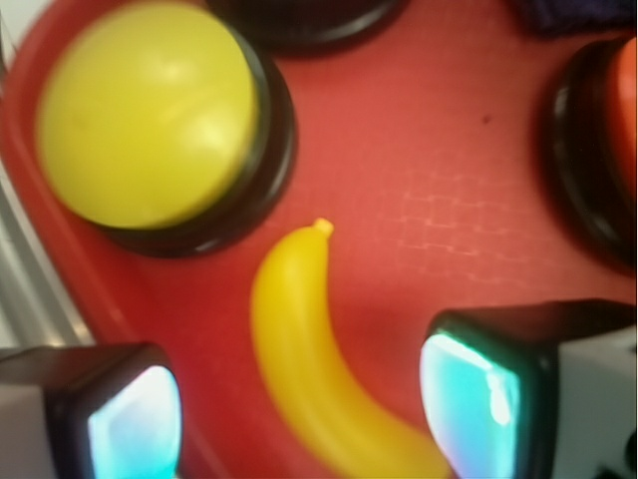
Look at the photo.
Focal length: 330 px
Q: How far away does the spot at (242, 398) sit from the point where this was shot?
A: 11.3 cm
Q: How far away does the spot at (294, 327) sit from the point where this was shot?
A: 9.7 cm
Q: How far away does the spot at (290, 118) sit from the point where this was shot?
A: 10.6 cm
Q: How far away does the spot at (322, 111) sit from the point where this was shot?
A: 11.6 cm
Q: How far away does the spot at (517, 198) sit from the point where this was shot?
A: 10.7 cm
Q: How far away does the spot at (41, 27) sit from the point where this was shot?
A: 12.2 cm
